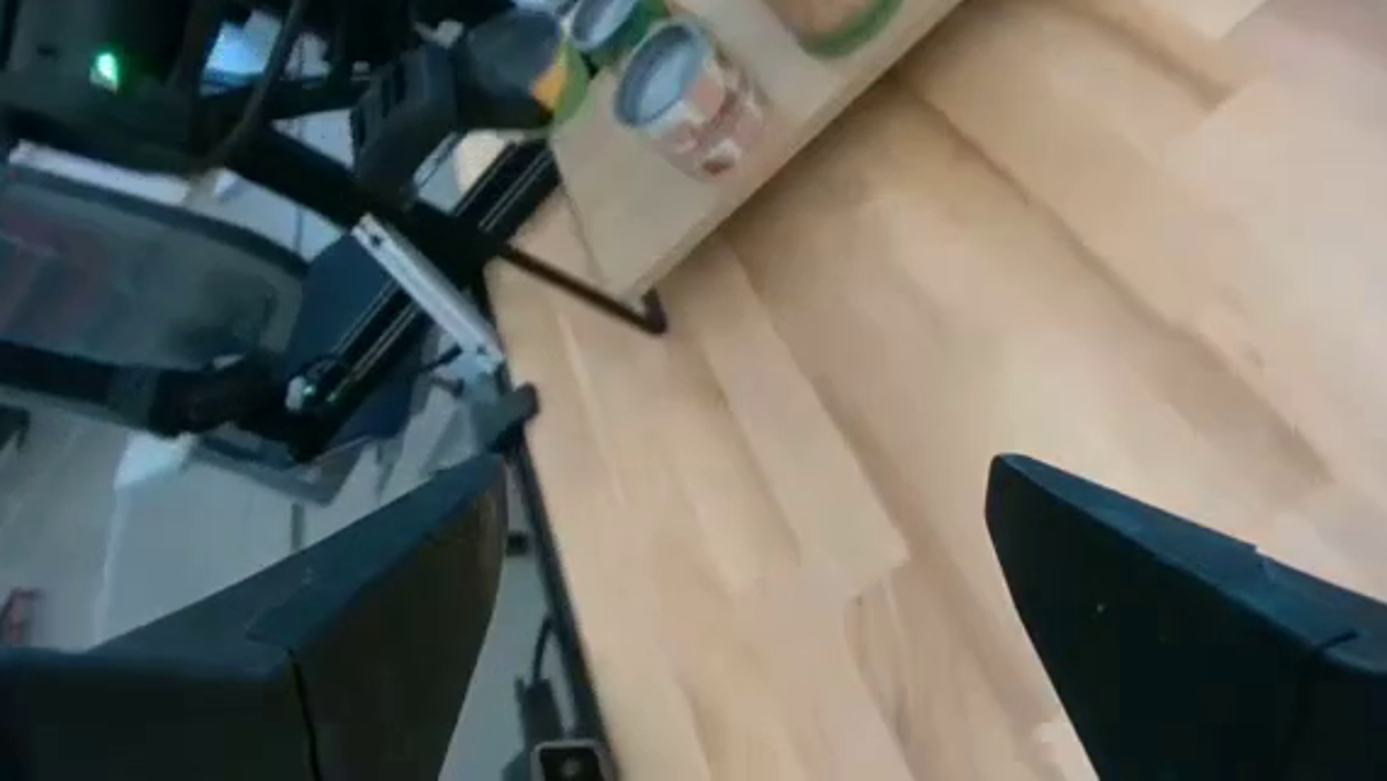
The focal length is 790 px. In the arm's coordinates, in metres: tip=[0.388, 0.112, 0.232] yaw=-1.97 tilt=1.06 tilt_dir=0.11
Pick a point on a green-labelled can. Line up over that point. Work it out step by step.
Green-labelled can: at (624, 3)
Going straight down, the gripper lands at: (1179, 663)
Error right in the image ≈ -0.165 m
Error up in the image ≈ 0.365 m
Image right, in the arm's axes = (cos(yaw), sin(yaw)) = (cos(-1.97), sin(-1.97)) = (-0.389, -0.921)
Image up, in the arm's axes = (-sin(yaw), cos(yaw)) = (0.921, -0.389)
Move = error right · image right + error up · image up = -0.165 · (-0.389, -0.921) + 0.365 · (0.921, -0.389) = (0.400, 0.010) m
Target = tip + move = (0.388, 0.112) + (0.400, 0.010) = (0.788, 0.122) m
Length of the move = √(0.400² + 0.010²) = 0.400 m
Already lined up (within 0.02 m)? 0.400 ≥ 0.02, so no
